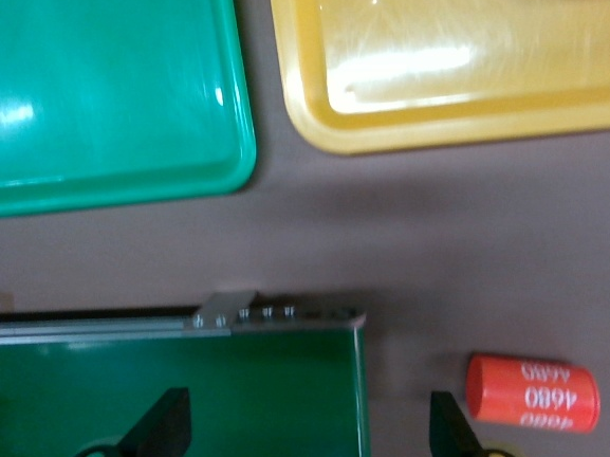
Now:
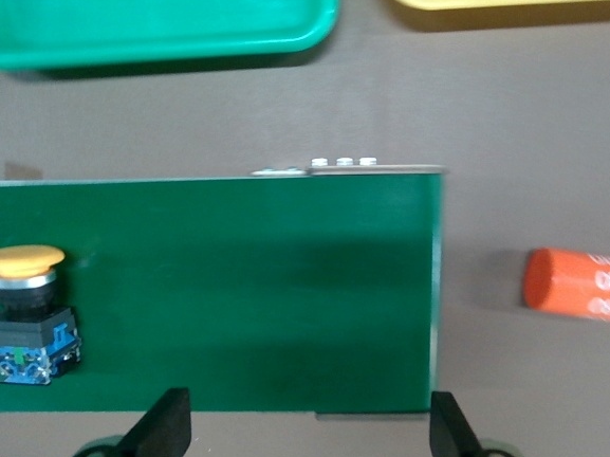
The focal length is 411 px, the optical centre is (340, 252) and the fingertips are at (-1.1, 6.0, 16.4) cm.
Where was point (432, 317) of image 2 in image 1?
[360, 448]
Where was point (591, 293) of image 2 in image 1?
[521, 410]
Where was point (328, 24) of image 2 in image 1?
[249, 168]
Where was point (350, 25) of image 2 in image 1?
[278, 156]
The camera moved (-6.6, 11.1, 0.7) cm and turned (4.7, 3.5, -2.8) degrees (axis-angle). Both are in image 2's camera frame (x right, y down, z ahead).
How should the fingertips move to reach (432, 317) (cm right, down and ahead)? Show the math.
Match in image 1: (360, 448)
Lens distortion: small
With the camera's turn undone = (360, 448) rotated by (-4.7, -3.5, 2.8) degrees = (324, 491)
Parallax in y = 491 - 317 = 174 px
Pixels from centre = 491 - 252 = 239 px
Depth = (focal length * move down - pixels from centre * move ahead) / parallax = (411 * 11.1 - 239 * 0.7) / 174 = (4562.1 - 167.3) / 174 = 4394.8 / 174 = 25.3 cm
Right of the camera = (x - centre x) * depth / focal length = (432 - 340) * 25.3 / 411 = 5.7 cm
Down from the camera = (y - centre y) * depth / focal length = (317 - 252) * 25.3 / 411 = 4.0 cm
From the fingertips = (right, down, depth) - fingertips = (5.7, 4.0, 25.3) - (-1.1, 6.0, 16.4) = (6.8, -2.0, 8.9) cm
Would the fingertips close on that exact spot? no
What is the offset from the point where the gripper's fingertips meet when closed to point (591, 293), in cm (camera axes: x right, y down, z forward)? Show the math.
Match in image 1: (521, 410)
Lens distortion: small
With the camera's turn undone = (521, 410) rotated by (-4.7, -3.5, 2.8) degrees = (489, 454)
Parallax in y = 454 - 293 = 161 px
Pixels from centre = 454 - 252 = 202 px
Depth = (focal length * move down - pixels from centre * move ahead) / parallax = (411 * 11.1 - 202 * 0.7) / 161 = (4562.1 - 141.4) / 161 = 4420.7 / 161 = 27.5 cm
Right of the camera: about 17.0 cm
Down from the camera: about 2.8 cm
From the fingertips = (right, down, depth) - fingertips = (17.0, 2.8, 27.5) - (-1.1, 6.0, 16.4) = (18.1, -3.2, 11.1) cm
Would the fingertips close on that exact spot? no
